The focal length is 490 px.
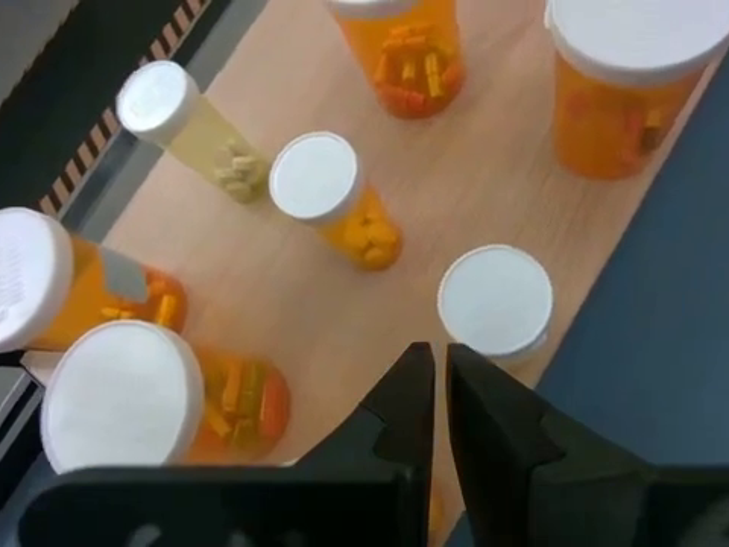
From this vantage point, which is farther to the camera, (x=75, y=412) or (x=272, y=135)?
(x=272, y=135)

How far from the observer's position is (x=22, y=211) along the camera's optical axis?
0.161 meters

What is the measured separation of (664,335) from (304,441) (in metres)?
0.147

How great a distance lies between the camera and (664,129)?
5.77 inches

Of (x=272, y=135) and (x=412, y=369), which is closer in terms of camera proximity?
(x=412, y=369)

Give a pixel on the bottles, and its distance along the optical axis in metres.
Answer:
[489,298], 0.120 metres

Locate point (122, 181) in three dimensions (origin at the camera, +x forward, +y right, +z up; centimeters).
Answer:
(147.4, -70.2, 26.7)

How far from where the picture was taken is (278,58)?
0.232 meters

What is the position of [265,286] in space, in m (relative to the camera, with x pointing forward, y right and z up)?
(0.204, -0.040, -0.005)

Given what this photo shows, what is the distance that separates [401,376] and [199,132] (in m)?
0.128

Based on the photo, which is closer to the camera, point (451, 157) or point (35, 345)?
point (35, 345)

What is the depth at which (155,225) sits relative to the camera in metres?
0.229

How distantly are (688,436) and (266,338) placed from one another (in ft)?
0.548

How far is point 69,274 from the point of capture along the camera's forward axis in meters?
0.155

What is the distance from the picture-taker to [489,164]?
18.8 cm

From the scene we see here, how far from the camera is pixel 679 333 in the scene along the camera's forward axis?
0.616 ft

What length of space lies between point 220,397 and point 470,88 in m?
0.150

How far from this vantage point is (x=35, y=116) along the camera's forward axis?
5.403 ft
